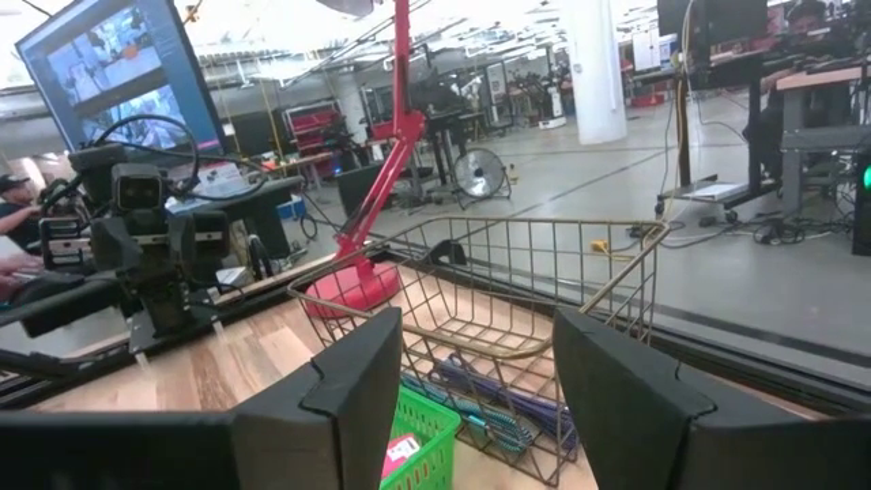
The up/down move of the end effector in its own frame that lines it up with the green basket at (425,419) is 17.4 cm down.
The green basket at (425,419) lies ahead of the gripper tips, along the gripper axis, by 16.2 cm.
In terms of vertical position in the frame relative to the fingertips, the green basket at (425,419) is further down.
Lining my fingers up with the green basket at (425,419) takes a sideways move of 1.9 cm left.
